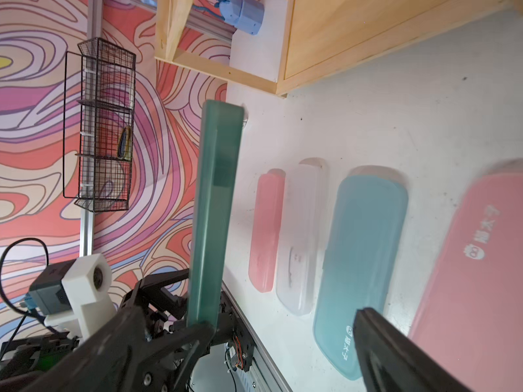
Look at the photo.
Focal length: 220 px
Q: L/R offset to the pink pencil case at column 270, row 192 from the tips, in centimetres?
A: From here, 3.2 cm right.
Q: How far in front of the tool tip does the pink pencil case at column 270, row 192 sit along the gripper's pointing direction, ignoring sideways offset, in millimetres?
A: Close to 319 mm.
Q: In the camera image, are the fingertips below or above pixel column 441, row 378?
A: In the camera image, the fingertips are above pixel column 441, row 378.
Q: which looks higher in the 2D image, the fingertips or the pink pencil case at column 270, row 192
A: In the 2D image, the pink pencil case at column 270, row 192 appears higher than the fingertips.
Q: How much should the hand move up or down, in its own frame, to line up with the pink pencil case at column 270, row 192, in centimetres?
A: The gripper should go 9.6 cm down.
